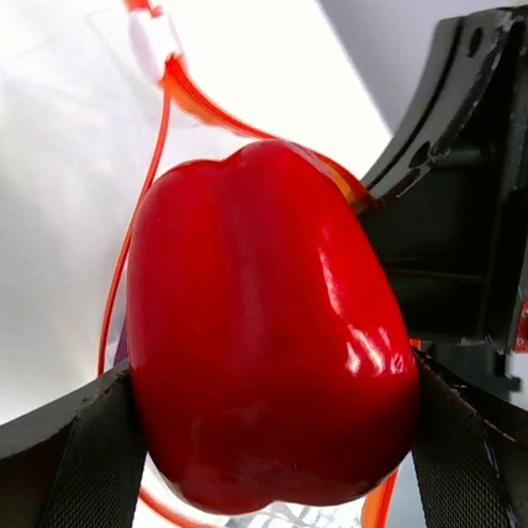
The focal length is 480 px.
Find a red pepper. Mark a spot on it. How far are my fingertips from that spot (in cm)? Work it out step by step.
Where the fingertips would meet: at (279, 357), depth ≈ 14.9 cm
Red pepper: at (274, 373), depth ≈ 10.0 cm
Ahead = object depth − fingertip depth = 10.0 − 14.9 = -4.9 cm
Right of the fingertips ≈ 0.0 cm
Down from the fingertips ≈ -0.3 cm
Total distance = √(ahead² + right² + down²) = √((-4.9)² + 0.0² + (-0.3)²) = 4.9 cm
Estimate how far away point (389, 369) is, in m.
0.10
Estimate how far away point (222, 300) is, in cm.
10.4
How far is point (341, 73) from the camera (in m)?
0.56
